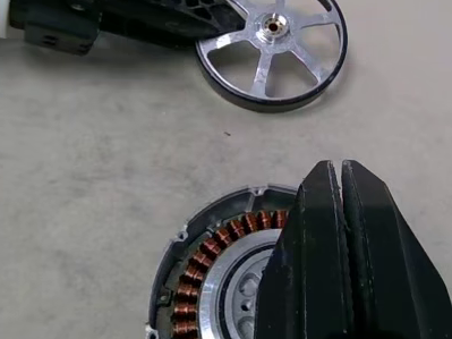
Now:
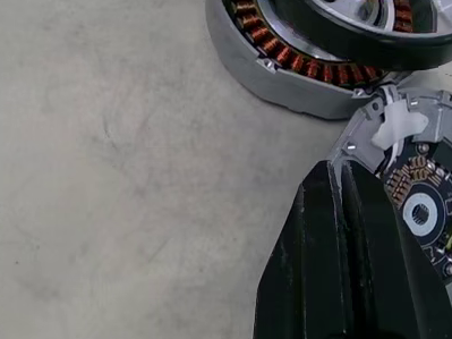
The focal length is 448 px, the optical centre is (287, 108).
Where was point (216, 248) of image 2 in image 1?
out of view
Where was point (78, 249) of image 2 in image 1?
out of view
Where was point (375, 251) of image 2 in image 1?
on the gripper
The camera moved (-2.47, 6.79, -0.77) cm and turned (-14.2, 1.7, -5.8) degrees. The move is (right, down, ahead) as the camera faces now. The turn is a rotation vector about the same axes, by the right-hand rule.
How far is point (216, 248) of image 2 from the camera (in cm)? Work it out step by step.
Same point in image 1: out of view, so can't triangulate
Depth by eye ≈ 13.7 cm
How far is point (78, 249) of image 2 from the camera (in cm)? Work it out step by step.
Same point in image 1: out of view, so can't triangulate
Depth by eye ≈ 12.7 cm
